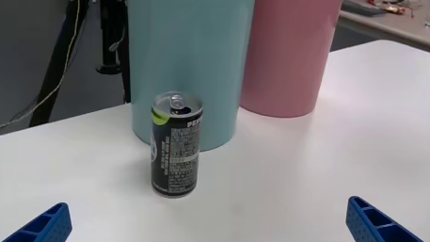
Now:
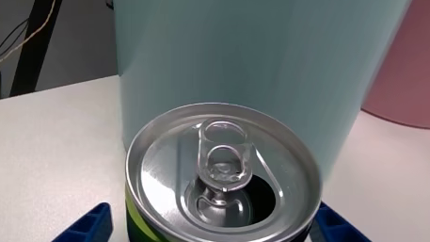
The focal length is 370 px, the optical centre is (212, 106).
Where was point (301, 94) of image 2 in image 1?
[205, 92]
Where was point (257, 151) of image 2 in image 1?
[186, 101]
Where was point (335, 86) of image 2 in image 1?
[217, 89]
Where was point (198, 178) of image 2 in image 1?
[171, 107]
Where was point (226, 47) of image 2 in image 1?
[176, 77]
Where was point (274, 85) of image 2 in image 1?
[194, 89]
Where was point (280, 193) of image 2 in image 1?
[192, 109]
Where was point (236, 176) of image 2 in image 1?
[180, 106]
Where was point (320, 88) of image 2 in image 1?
[211, 90]
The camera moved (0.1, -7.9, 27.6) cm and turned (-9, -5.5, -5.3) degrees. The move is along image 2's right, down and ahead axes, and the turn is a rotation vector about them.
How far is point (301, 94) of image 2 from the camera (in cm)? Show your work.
Match in image 1: (205, 92)
Lens distortion: small
Without the rotation = (205, 92) rotated by (9, 5.5, 5.3) degrees = (245, 34)
Disparity in y = 34 - 94 = -60 px
Pixels from centre = 34 - 106 = -72 px
Depth = (focal length · move down - pixels from centre · move ahead) / disparity = (370 · (-7.9) - (-72) · 27.6) / (-60) = (-2923 - (-1987.2)) / (-60) = -935.8 / (-60) = 15.6 cm
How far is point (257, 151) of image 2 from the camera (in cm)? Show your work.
Match in image 1: (186, 101)
Lens distortion: small
Without the rotation = (186, 101) rotated by (9, 5.5, 5.3) degrees = (225, 42)
Disparity in y = 42 - 151 = -109 px
Pixels from centre = 42 - 106 = -64 px
Depth = (focal length · move down - pixels from centre · move ahead) / disparity = (370 · (-7.9) - (-64) · 27.6) / (-109) = (-2923 - (-1766.4)) / (-109) = -1156.6 / (-109) = 10.6 cm
